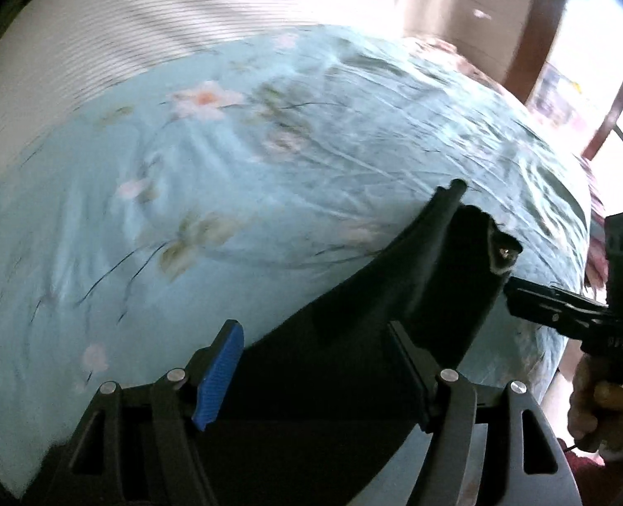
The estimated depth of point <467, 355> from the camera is 17 cm.
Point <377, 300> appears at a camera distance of 17 cm.
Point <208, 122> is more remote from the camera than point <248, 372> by 14 cm.
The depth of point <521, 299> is 17 cm.
